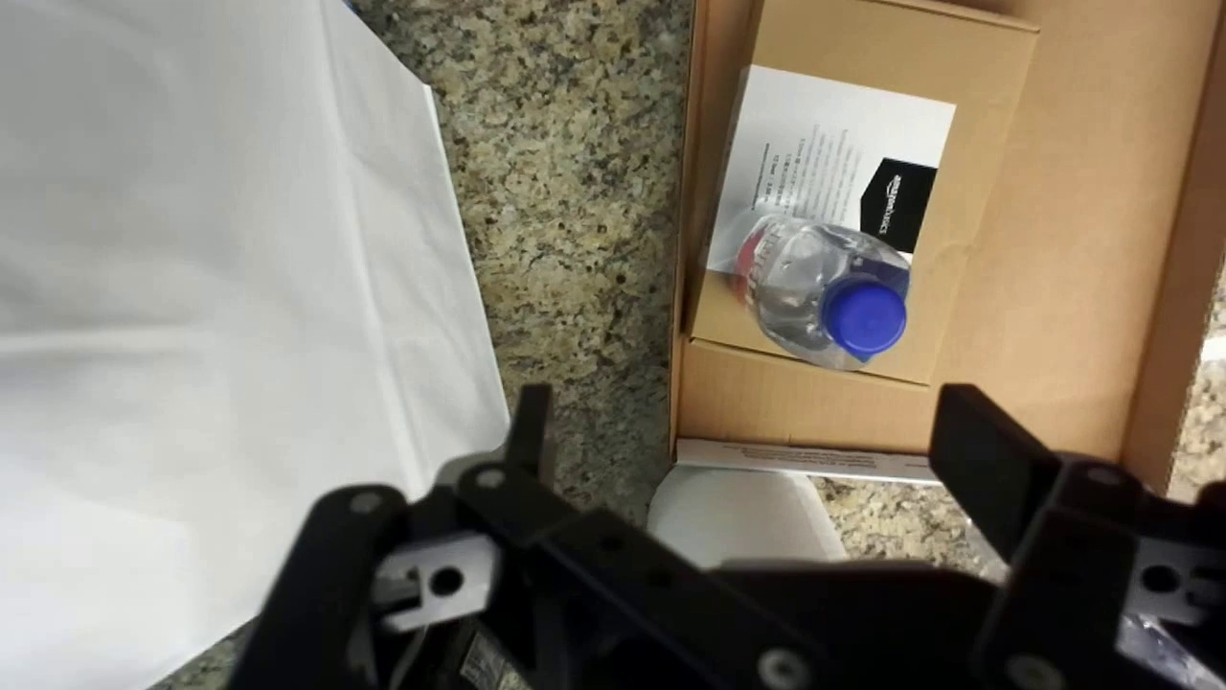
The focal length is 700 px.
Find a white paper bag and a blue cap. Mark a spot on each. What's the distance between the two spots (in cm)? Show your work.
White paper bag: pixel (249, 367), depth ≈ 21.2 cm
Blue cap: pixel (862, 305), depth ≈ 27.8 cm
Offset in the image plane ≈ 20.9 cm
Depth offset = 27.8 - 21.2 = 6.6 cm
Straight-line distance = √(offset in the image plane² + depth offset²) = √(20.9² + 6.6²) = 21.9 cm
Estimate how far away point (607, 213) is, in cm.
47.8
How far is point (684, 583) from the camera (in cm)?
8.5
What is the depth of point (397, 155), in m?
0.365
